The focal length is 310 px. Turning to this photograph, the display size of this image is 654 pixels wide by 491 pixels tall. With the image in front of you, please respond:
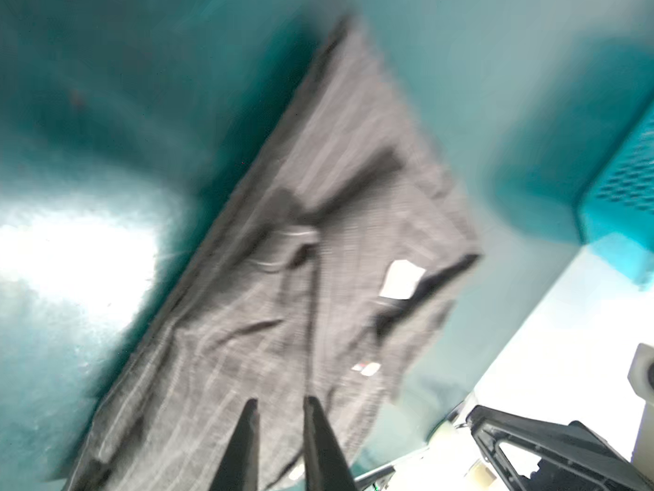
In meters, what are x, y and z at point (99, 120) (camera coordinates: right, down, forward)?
(-0.068, -0.035, 0.084)

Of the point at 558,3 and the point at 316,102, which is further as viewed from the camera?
the point at 558,3

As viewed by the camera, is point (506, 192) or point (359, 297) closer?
point (359, 297)

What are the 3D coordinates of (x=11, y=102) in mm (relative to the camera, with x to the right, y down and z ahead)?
(-82, -35, 70)

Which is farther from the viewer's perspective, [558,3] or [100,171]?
[558,3]

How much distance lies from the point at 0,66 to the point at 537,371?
2.759ft

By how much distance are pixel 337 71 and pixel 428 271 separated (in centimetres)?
14.2

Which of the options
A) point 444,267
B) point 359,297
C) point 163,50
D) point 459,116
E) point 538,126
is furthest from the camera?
point 538,126

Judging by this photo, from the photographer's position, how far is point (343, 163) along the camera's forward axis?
0.414ft

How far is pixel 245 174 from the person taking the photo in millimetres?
124

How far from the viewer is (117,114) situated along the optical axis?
3.41 inches

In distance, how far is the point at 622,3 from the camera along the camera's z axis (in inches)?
10.33

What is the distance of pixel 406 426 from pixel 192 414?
18.37 inches

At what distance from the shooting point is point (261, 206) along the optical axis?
0.111 metres

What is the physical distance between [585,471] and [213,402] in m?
0.249

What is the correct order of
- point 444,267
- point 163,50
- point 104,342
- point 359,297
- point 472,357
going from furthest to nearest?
point 472,357 > point 444,267 > point 359,297 > point 104,342 > point 163,50

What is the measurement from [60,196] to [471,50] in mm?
200

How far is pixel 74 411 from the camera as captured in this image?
0.407 feet

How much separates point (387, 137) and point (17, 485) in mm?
218

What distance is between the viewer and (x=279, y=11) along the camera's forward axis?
0.104 meters

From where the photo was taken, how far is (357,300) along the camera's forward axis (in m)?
0.164

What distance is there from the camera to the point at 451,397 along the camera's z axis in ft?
2.023

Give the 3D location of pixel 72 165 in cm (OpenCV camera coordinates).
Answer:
(-7.7, -2.3, 8.5)
